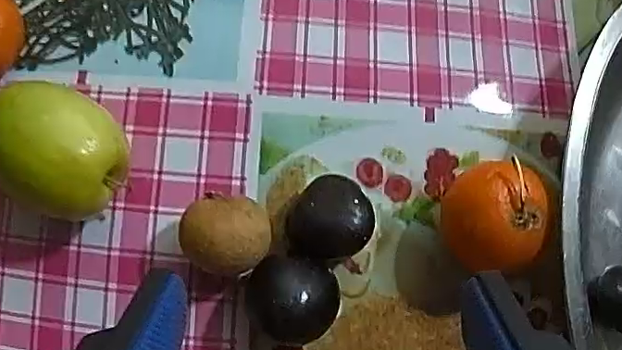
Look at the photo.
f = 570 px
Which of these is tinier in real life, the green apple at (52, 149) or the small brown fruit at (223, 234)? Format: JSON
Answer: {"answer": "small brown fruit"}
To get the green apple at (52, 149) to the horizontal middle of the wrist-camera image, which way does it need to be moved sideways? Format: JSON
Answer: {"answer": "right"}
With the orange at (494, 216) as the goal, is the required motion of the small brown fruit at (223, 234) to the left or to the right in the image? Format: JSON
Answer: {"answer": "right"}
The small brown fruit at (223, 234) is the goal: which vertical direction on screen gets the green apple at (52, 149) there? Format: JSON
Answer: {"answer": "down"}
In image coordinates, must the green apple at (52, 149) move up or down to reach the orange at (494, 216)? Format: JSON
Answer: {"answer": "down"}
